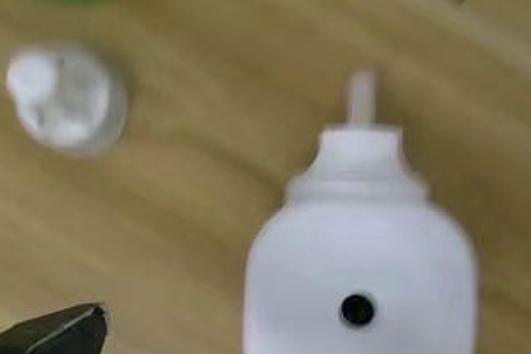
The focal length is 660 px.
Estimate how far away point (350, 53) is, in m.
0.19
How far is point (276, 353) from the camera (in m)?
0.16
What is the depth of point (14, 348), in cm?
7.5
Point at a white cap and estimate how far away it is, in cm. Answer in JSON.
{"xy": [68, 95], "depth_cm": 17.0}
